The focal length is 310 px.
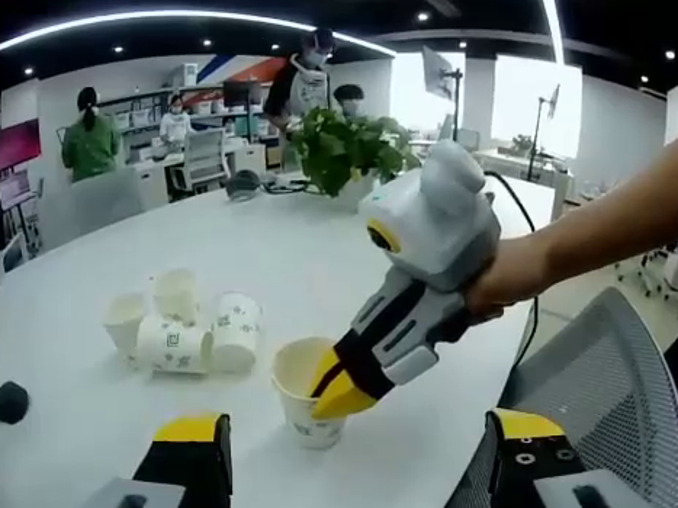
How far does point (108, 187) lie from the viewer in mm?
883

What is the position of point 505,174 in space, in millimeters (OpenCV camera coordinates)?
(1863, -921, 3025)

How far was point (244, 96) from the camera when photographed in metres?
3.690

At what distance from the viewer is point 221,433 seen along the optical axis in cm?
8.9

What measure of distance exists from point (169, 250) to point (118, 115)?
467.8cm

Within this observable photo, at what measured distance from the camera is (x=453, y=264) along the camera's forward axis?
172 millimetres

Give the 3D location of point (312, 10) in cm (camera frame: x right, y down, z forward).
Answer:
(-47.3, -384.1, 371.5)

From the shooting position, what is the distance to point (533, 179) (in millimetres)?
2769

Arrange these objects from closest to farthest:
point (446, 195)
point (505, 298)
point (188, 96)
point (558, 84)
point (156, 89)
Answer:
point (446, 195)
point (505, 298)
point (558, 84)
point (156, 89)
point (188, 96)

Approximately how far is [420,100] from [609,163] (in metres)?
3.631

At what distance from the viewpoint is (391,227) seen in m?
0.179

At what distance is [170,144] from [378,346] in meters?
4.272

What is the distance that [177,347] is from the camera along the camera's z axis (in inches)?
11.96

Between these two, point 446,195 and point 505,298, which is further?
point 505,298

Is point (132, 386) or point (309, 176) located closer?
point (132, 386)

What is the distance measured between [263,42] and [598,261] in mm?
6440

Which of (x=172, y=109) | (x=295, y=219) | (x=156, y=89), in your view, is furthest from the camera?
(x=156, y=89)

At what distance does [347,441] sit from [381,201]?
0.227 metres

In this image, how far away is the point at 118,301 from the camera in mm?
327

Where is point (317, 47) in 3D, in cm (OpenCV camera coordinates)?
(-14.2, -119.6, 148.3)

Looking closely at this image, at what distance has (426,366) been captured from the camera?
0.179 metres

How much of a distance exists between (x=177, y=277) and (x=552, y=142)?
577.3 cm

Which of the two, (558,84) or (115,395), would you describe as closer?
(115,395)
